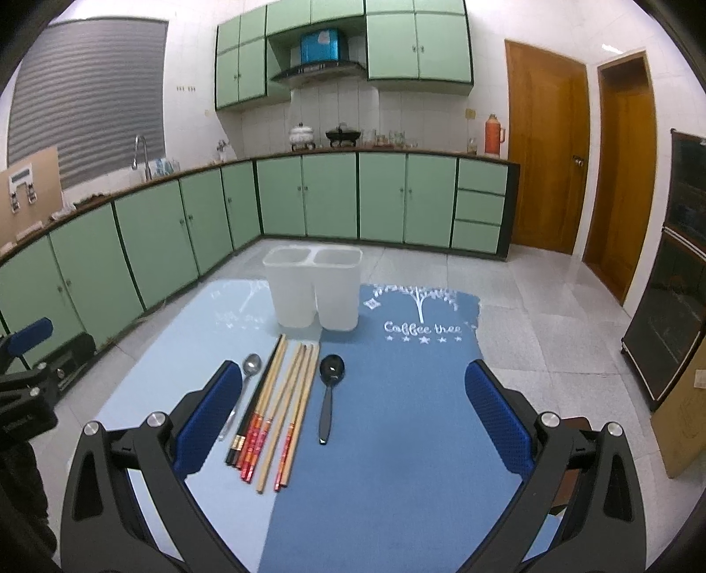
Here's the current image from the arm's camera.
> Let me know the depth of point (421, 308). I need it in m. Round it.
about 0.49 metres
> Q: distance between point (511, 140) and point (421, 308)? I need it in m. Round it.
about 2.30 metres
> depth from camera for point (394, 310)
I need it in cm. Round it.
about 49 centimetres
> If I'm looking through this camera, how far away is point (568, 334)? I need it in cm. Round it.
about 112 centimetres
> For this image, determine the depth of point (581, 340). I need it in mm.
about 1063 millimetres
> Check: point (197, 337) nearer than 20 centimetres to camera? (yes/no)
no
